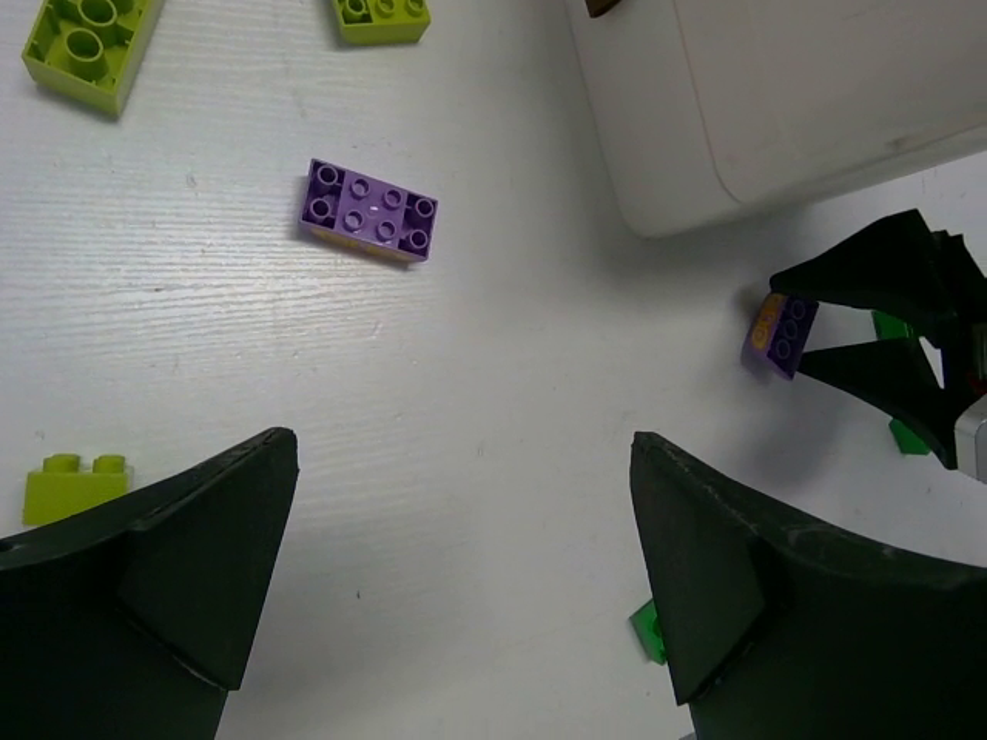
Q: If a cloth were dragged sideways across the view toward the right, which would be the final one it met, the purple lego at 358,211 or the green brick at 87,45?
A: the purple lego
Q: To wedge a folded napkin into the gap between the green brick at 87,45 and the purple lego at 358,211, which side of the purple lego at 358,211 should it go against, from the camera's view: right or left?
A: left
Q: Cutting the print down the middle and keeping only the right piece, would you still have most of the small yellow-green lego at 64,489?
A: no
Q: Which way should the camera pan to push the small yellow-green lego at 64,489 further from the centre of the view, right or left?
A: right
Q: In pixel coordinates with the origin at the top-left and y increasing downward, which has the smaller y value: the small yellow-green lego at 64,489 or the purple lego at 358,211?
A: the purple lego
